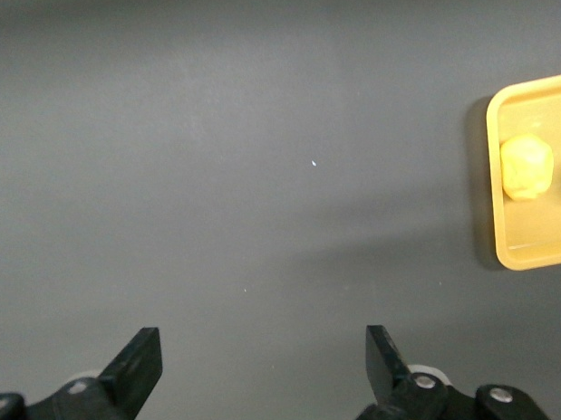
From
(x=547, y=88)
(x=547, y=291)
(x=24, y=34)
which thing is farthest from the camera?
(x=547, y=291)

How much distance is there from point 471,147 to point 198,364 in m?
0.547

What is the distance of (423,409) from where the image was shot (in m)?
0.091

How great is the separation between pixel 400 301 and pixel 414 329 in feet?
0.183

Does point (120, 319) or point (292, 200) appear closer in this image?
point (292, 200)

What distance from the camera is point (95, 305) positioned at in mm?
567

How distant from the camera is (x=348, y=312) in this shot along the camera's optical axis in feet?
1.821

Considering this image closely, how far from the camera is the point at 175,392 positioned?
1.945ft

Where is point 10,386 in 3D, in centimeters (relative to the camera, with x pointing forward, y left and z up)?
(60.0, 46.2, -30.2)

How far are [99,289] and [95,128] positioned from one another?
25.0 centimetres

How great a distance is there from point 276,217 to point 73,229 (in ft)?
1.032

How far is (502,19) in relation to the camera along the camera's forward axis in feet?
1.537

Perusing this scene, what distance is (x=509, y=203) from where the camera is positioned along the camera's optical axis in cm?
50.9

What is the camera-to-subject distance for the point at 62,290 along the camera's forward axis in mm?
563

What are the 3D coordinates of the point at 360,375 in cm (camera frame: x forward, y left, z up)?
(57.5, -13.3, -27.6)

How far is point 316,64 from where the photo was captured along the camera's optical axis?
488mm

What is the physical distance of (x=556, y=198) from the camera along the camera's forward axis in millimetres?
506

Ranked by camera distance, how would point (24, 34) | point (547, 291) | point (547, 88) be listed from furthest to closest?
point (547, 291) > point (24, 34) > point (547, 88)

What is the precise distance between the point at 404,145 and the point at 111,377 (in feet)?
1.568

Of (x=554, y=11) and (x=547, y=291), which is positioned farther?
(x=547, y=291)

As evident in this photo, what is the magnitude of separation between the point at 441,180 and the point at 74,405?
1.699 feet

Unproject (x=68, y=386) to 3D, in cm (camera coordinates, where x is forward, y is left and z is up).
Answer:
(10.6, 6.4, -5.3)

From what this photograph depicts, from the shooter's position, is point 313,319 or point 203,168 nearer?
point 203,168
